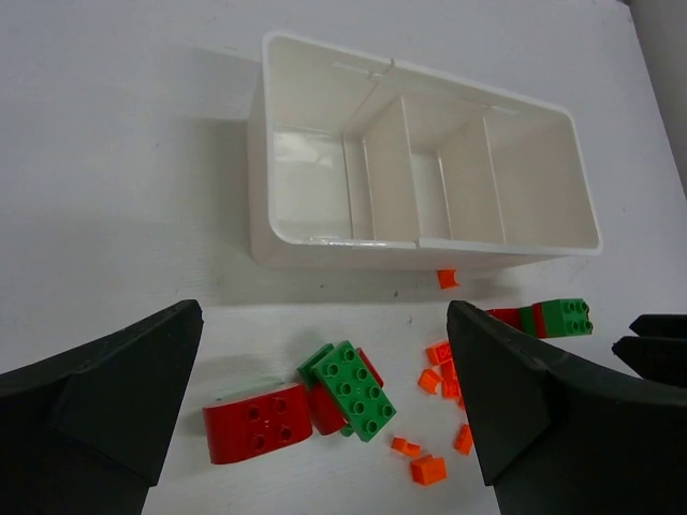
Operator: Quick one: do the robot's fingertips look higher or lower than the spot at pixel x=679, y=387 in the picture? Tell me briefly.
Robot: In the picture, the robot's fingertips appear higher than the spot at pixel x=679, y=387.
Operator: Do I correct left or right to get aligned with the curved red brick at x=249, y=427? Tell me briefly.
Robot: Confirmed: left.
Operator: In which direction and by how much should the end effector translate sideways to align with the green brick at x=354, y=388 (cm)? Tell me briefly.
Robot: Something like 1.2 cm to the right.
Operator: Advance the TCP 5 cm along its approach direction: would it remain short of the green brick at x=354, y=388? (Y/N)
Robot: N
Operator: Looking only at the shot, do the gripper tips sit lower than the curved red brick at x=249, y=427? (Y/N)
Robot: N.
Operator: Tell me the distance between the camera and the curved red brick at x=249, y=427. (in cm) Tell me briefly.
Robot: 23.4 cm or so.
